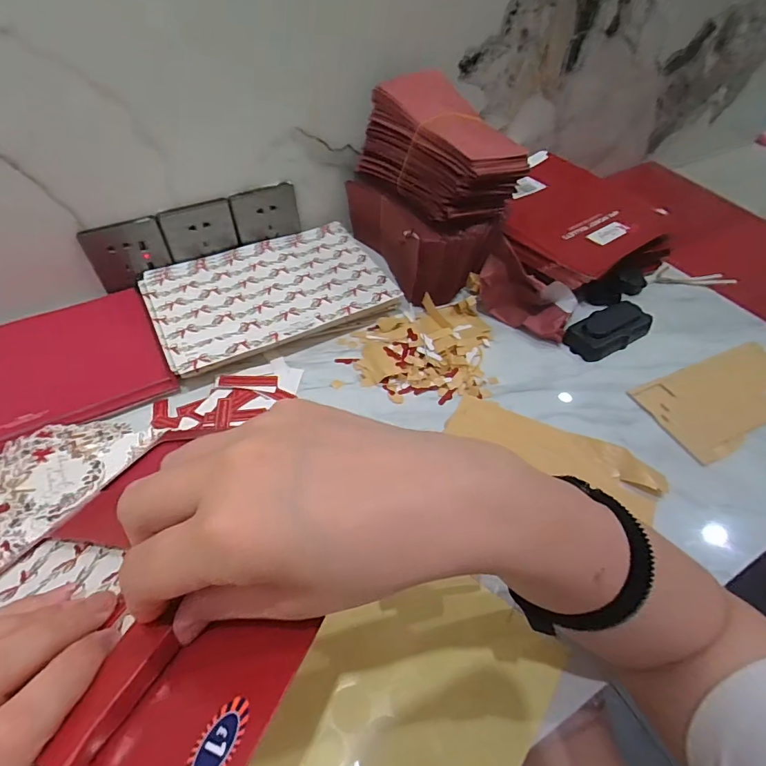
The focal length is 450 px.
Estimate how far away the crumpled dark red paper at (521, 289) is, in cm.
53.6
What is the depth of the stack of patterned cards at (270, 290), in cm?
55.4
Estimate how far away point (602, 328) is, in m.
0.52
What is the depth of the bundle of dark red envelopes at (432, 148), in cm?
51.6
